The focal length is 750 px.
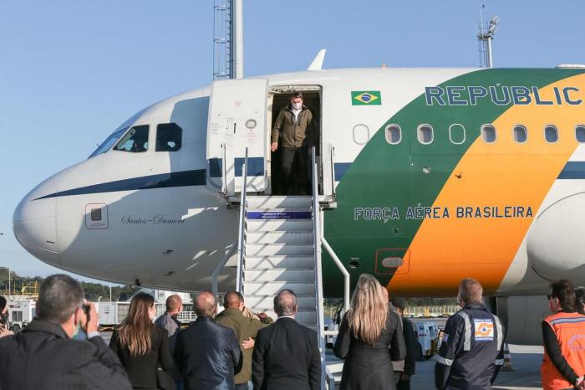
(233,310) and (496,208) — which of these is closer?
(233,310)

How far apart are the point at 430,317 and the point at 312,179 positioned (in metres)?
63.5

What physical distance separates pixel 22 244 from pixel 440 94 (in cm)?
794

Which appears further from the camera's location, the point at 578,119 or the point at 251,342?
the point at 578,119

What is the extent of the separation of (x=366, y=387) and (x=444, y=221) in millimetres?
6229

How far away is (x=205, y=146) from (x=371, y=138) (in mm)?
2889

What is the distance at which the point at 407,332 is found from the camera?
929 centimetres

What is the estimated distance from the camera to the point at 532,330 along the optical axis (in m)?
15.6

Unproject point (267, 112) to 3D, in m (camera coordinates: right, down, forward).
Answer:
(-0.43, -1.44, 13.19)

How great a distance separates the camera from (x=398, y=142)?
1286cm

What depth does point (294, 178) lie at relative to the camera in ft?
45.2

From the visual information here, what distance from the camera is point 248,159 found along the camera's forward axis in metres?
12.7

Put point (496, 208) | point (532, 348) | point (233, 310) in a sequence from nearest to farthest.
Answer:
1. point (233, 310)
2. point (496, 208)
3. point (532, 348)

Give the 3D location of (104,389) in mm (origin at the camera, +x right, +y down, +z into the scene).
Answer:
(-961, 996, 3852)

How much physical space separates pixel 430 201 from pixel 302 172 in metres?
2.44

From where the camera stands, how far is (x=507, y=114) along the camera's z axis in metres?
13.0

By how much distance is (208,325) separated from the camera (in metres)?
7.32

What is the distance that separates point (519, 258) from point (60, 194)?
801cm

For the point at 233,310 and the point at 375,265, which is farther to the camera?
the point at 375,265

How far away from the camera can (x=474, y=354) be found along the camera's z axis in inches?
282

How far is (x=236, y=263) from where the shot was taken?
42.5 feet

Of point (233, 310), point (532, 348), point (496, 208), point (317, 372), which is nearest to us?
point (317, 372)

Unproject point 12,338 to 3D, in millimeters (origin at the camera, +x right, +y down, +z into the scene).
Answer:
(-1489, 761, 3990)
